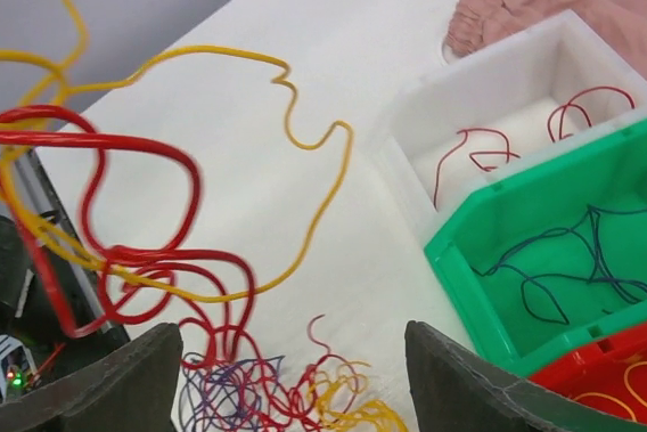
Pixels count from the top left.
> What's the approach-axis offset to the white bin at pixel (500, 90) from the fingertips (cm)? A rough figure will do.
Roughly 31 cm ahead of the tips.
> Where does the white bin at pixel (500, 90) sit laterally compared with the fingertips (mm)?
Around 177 mm right.
